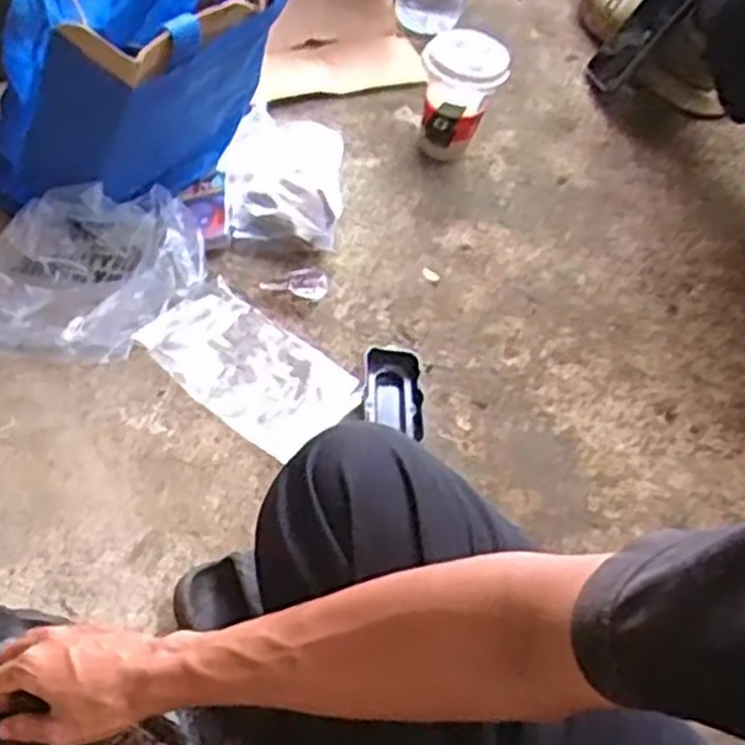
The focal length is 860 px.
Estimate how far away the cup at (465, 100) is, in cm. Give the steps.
Edge pixels: (486, 33), (420, 149)
Actual span ≈ 14.5 cm
Apparent span = √((486 − 420)² + (149 − 33)²) = 133 px
Depth = focal length × actual span ÷ apparent span = 860 × 14.5 ÷ 133 = 93.8 cm
